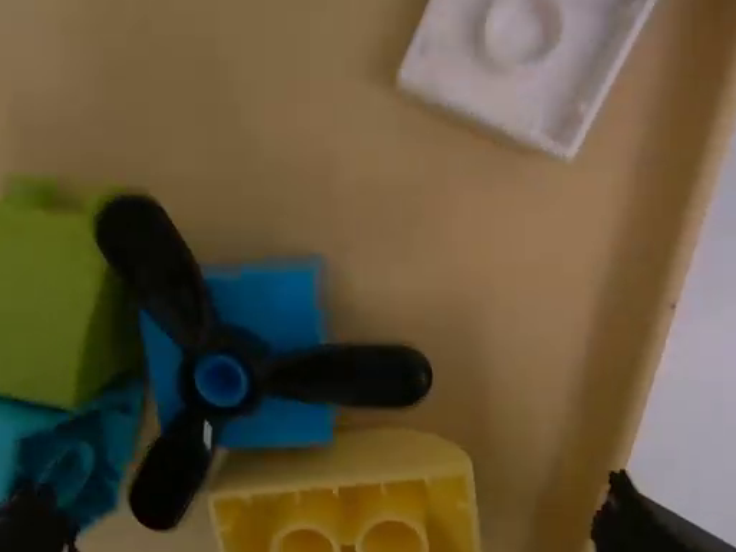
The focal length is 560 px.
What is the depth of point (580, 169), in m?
0.104
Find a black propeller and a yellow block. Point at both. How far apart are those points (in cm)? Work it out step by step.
Black propeller: pixel (227, 379), depth ≈ 9.4 cm
Yellow block: pixel (350, 534), depth ≈ 10.2 cm
Offset across the image ≈ 3.6 cm
Depth offset = 10.2 - 9.4 = 0.8 cm
Distance = √(offset across the image² + depth offset²) = √(3.6² + 0.8²) = 3.7 cm
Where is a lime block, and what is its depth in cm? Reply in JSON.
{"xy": [16, 293], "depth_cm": 9.2}
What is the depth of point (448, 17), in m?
0.092
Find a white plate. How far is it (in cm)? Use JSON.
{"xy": [525, 45], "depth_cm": 9.2}
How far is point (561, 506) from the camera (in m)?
0.119
